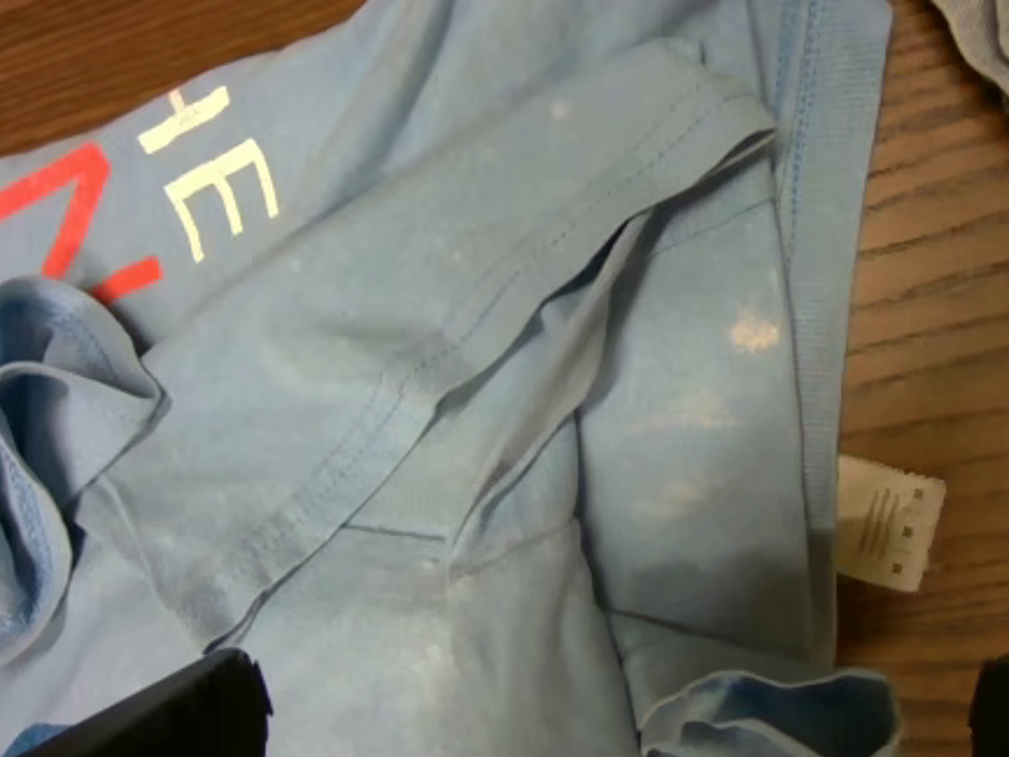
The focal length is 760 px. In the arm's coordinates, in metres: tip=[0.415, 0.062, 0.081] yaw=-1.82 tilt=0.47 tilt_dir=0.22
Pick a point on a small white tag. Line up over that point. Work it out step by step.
Small white tag: pixel (891, 499)
Going straight down, the gripper lands at: (696, 564)
Offset right in the picture ≈ 0.043 m
Offset up in the picture ≈ 0.015 m
Picture right, in the arm's axes = (cos(yaw), sin(yaw)) = (cos(-1.82), sin(-1.82)) = (-0.247, -0.969)
Picture up, in the arm's axes = (-sin(yaw), cos(yaw)) = (0.969, -0.247)
Move = offset right × picture right + offset up × picture up = 0.043 × (-0.247, -0.969) + 0.015 × (0.969, -0.247) = (0.004, -0.045) m
Goal = tip + move = (0.415, 0.062) + (0.004, -0.045) = (0.419, 0.017) m
Length of the move = √(0.004² + (-0.045)²) = 0.045 m
Lined up already (within 0.02 m)? 0.045 ≥ 0.02, so no
